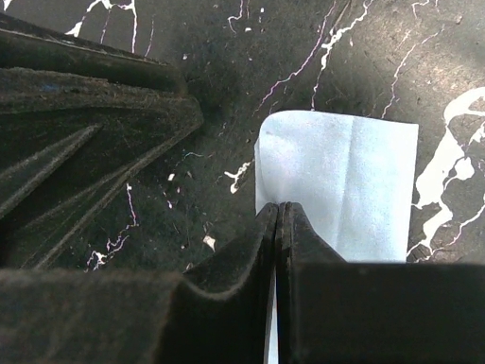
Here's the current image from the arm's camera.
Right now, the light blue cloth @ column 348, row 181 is 3.0 centimeters from the gripper tips.
